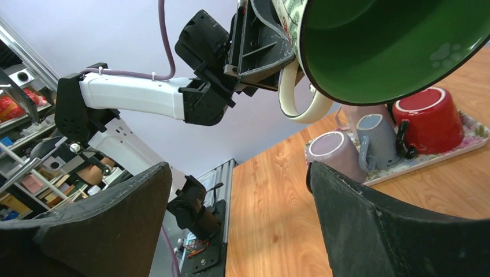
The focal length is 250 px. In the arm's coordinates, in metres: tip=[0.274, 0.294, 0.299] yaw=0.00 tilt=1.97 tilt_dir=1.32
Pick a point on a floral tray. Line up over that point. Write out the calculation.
Floral tray: pixel (416, 164)
Going straight down, the gripper lands: below the picture
Error right in the picture ≈ 0.180 m
Error up in the picture ≈ 0.224 m
Picture right, in the arm's axes = (cos(yaw), sin(yaw)) = (cos(0.00), sin(0.00)) = (1.000, 0.000)
Picture up, in the arm's axes = (-sin(yaw), cos(yaw)) = (0.000, 1.000)
Move = error right × picture right + error up × picture up = 0.180 × (1.000, 0.000) + 0.224 × (0.000, 1.000) = (0.180, 0.224) m
Target = tip + move = (0.274, 0.294) + (0.180, 0.224) = (0.454, 0.518) m
Distance to move = √(0.180² + 0.224²) = 0.287 m
Lined up before the move (within 0.02 m)? 0.287 ≥ 0.02, so no
